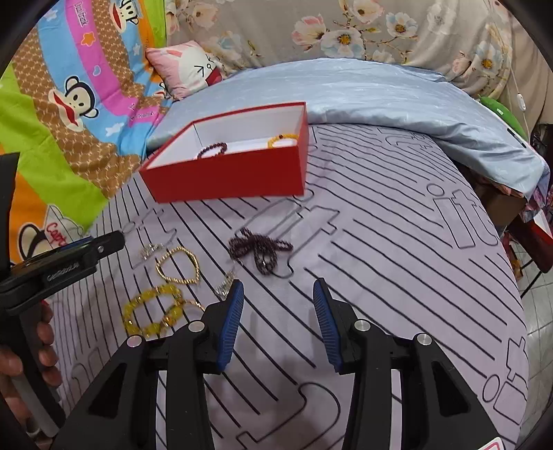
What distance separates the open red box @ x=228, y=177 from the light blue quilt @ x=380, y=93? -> 492mm
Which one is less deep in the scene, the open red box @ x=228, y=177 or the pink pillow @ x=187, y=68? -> the open red box
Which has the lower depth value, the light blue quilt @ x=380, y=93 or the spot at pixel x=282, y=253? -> the spot at pixel x=282, y=253
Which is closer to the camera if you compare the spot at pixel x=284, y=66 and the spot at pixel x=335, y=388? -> the spot at pixel x=335, y=388
